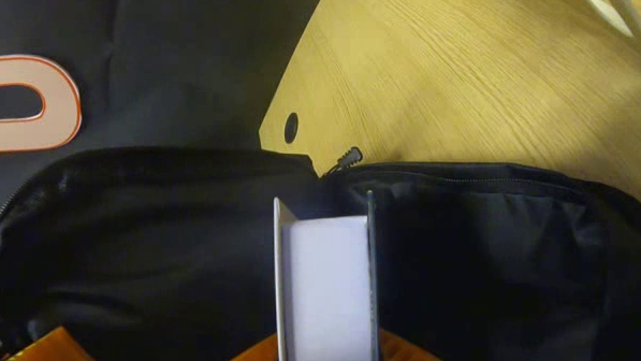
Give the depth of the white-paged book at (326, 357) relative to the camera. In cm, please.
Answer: In camera coordinates, the white-paged book at (326, 357) has a depth of 10.2 centimeters.
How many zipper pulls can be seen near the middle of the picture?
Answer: There is one zipper pull visible.
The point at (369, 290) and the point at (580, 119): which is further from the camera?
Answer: Between the point at (369, 290) and the point at (580, 119), the one lying at greater depth is the point at (580, 119).
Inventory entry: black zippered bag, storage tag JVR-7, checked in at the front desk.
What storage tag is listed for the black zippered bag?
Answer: JVR-7
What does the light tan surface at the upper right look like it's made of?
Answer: Wood or wood-look laminate
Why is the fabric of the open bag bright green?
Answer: The open bag's fabric isn't green; it is black.
